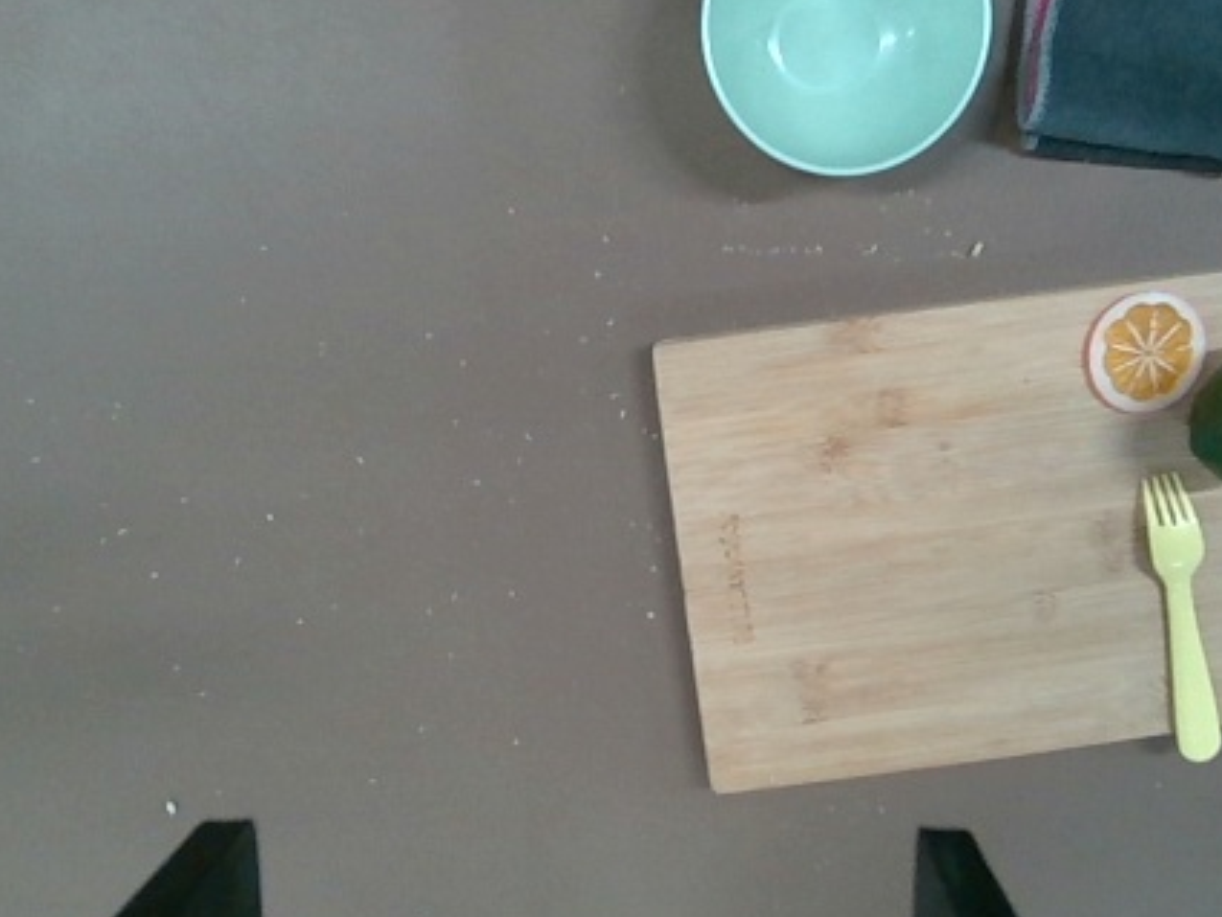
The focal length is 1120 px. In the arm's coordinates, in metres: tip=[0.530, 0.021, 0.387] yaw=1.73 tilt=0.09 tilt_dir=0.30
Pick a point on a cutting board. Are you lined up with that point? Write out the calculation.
Cutting board: at (915, 559)
Where the gripper would land: (631, 409)
Offset right in the image ≈ 0.140 m
Offset up in the image ≈ -0.074 m
Image right, in the arm's axes = (cos(yaw), sin(yaw)) = (cos(1.73), sin(1.73)) = (-0.159, 0.987)
Image up, in the arm's axes = (-sin(yaw), cos(yaw)) = (-0.987, -0.159)
Move = offset right × image right + offset up × image up = 0.140 × (-0.159, 0.987) + (-0.074) × (-0.987, -0.159) = (0.051, 0.150) m
New position = tip + move = (0.530, 0.021) + (0.051, 0.150) = (0.581, 0.171) m
Length of the move = √(0.051² + 0.150²) = 0.158 m
Lined up (within 0.02 m)? 0.158 ≥ 0.02, so no
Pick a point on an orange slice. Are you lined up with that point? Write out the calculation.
Orange slice: at (1145, 343)
Where the gripper would land: (631, 409)
Offset right in the image ≈ 0.244 m
Offset up in the image ≈ 0.033 m
Image right, in the arm's axes = (cos(yaw), sin(yaw)) = (cos(1.73), sin(1.73)) = (-0.159, 0.987)
Image up, in the arm's axes = (-sin(yaw), cos(yaw)) = (-0.987, -0.159)
Move = offset right × image right + offset up × image up = 0.244 × (-0.159, 0.987) + 0.033 × (-0.987, -0.159) = (-0.071, 0.236) m
New position = tip + move = (0.530, 0.021) + (-0.071, 0.236) = (0.459, 0.257) m
Length of the move = √((-0.071)² + 0.236²) = 0.246 m
Lined up (within 0.02 m)? 0.246 ≥ 0.02, so no
